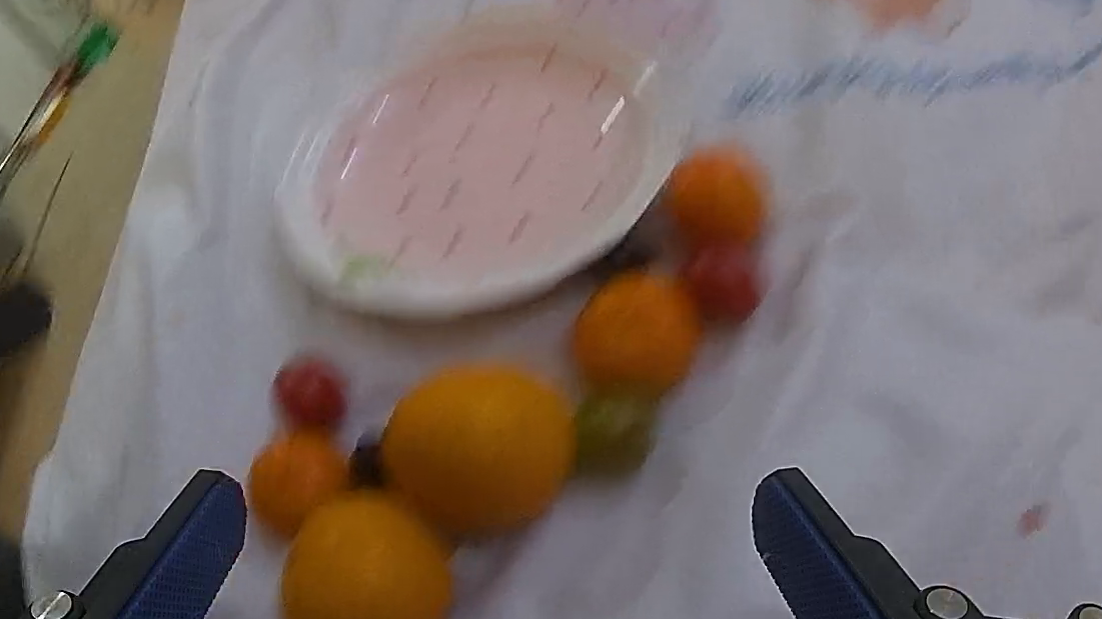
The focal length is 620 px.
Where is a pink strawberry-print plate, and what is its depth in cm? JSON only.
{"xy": [504, 156], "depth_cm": 30.6}
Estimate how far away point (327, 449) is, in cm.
22.3
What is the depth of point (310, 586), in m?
0.165
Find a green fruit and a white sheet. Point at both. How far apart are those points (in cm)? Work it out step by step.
Green fruit: pixel (616, 427), depth: about 19.8 cm
White sheet: pixel (994, 178), depth: about 21.0 cm
Offset in the image plane: about 20.9 cm
Depth offset = 21.0 - 19.8 = 1.2 cm
Straight-line distance = sqrt(offset in the image plane^2 + depth offset^2) = sqrt(20.9^2 + 1.2^2) = 20.9 cm
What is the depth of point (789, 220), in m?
0.234
